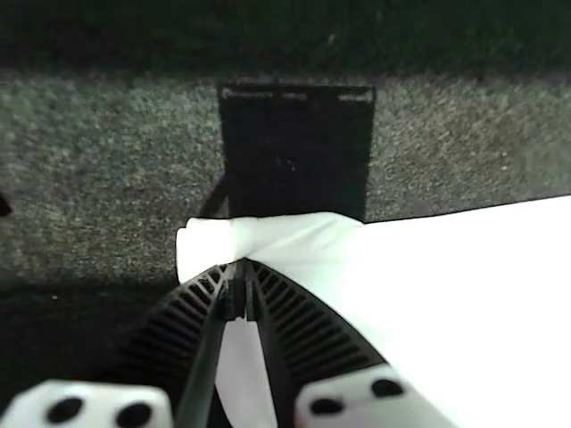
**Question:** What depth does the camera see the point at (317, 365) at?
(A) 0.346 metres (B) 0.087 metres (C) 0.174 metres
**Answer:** B

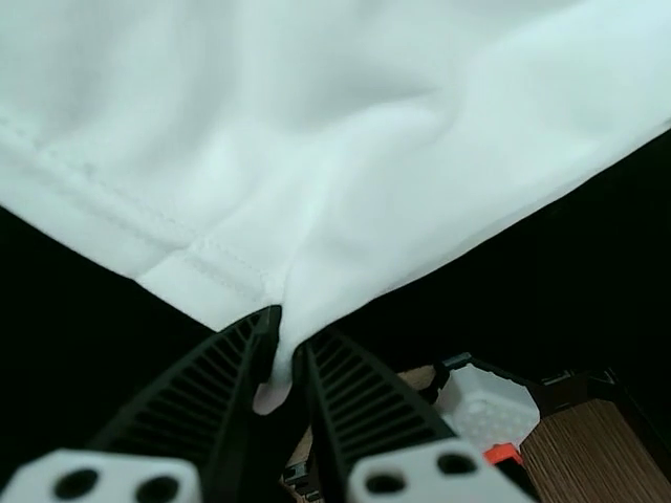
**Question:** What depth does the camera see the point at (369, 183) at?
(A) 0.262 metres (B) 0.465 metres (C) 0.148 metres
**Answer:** C

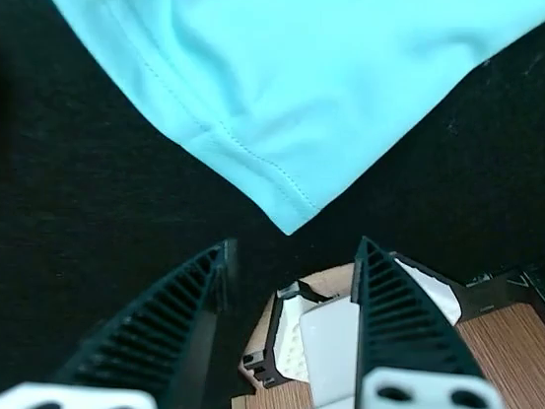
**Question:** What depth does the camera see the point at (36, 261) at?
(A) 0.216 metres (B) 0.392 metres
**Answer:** A

